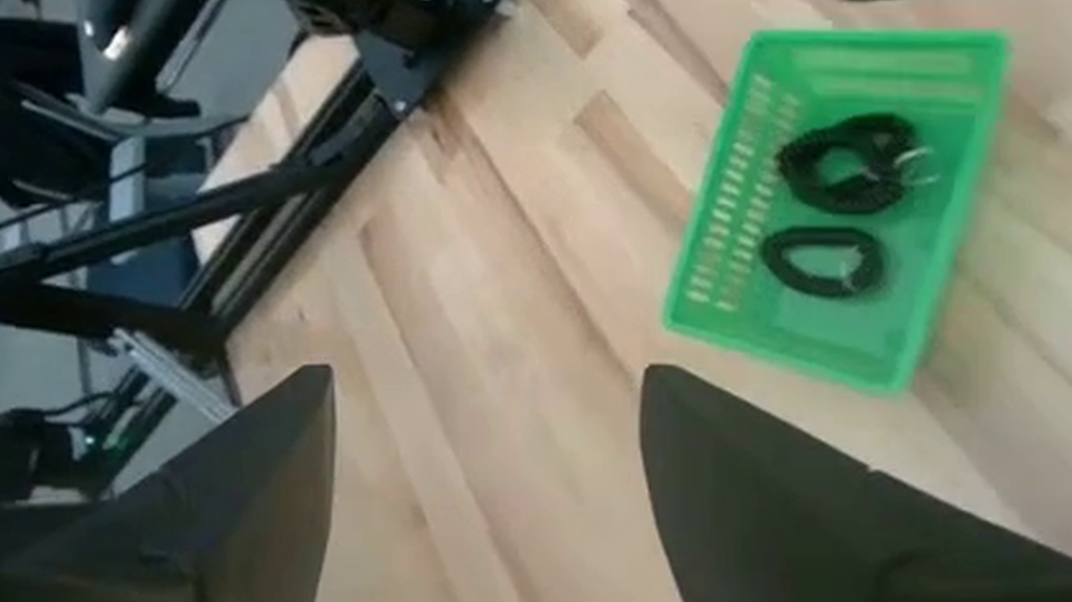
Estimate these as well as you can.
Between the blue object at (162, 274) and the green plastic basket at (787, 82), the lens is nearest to the green plastic basket.
